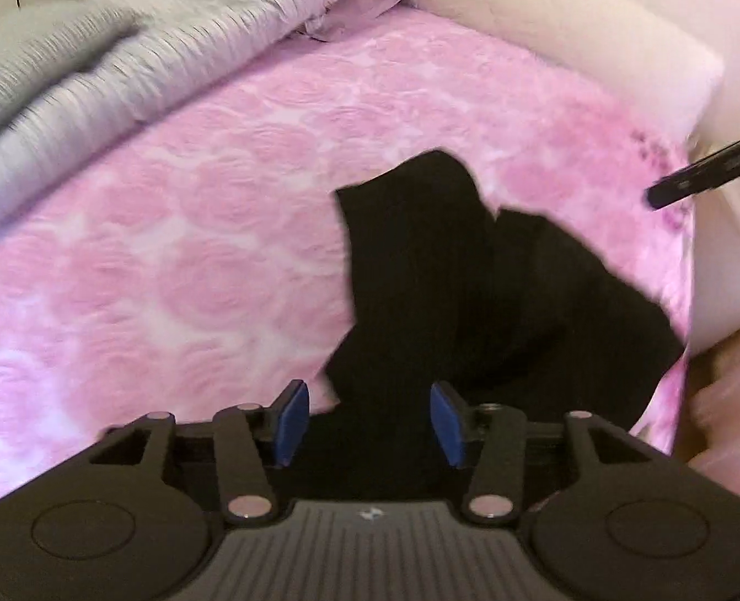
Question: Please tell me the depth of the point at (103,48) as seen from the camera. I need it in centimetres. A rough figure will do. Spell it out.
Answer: Forty-two centimetres

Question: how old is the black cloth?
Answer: Can't tell its age from a photo.

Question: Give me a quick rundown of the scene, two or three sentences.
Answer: A black piece of cloth lies on a bed covered in a pink rose-patterned sheet. Grey and silvery bedding sits along the upper left, and the gripper is at the bottom of the frame. A dark, elongated object pokes in from the right edge.

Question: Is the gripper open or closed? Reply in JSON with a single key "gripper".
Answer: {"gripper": "open"}

